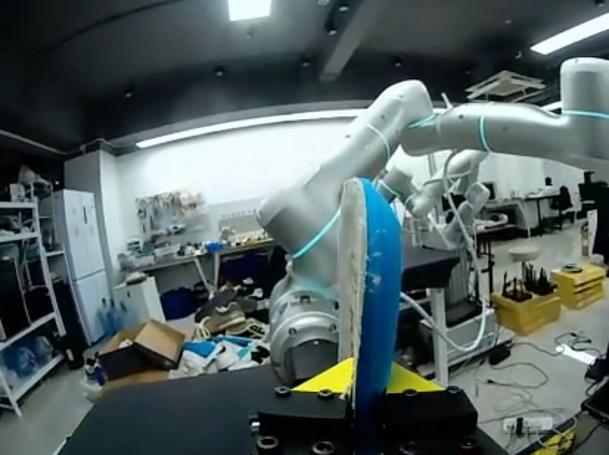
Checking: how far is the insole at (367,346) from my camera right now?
8.4 centimeters.
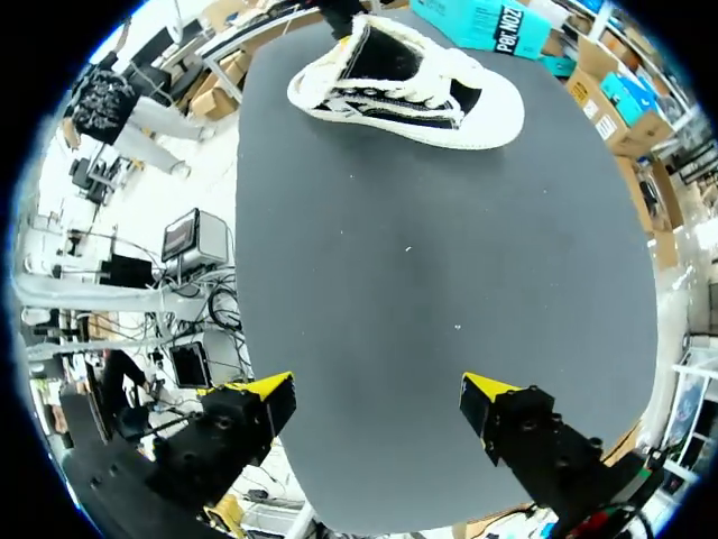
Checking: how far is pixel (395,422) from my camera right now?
23.2 centimeters.
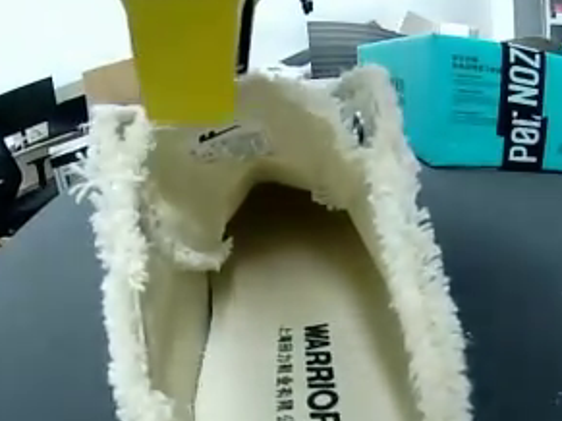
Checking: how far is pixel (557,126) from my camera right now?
38.8 centimeters.
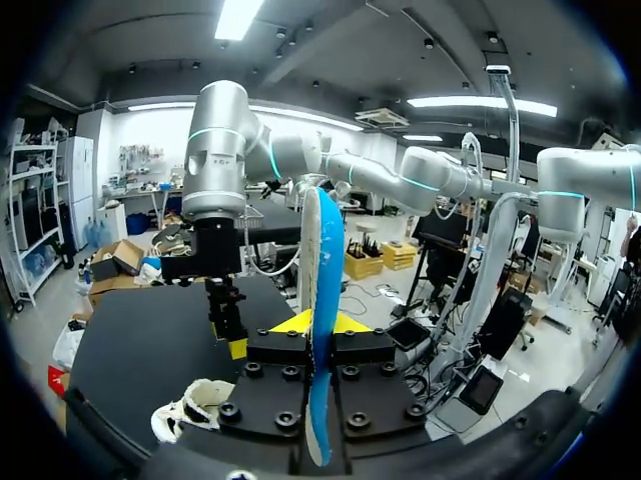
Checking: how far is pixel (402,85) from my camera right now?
338.8 centimeters.
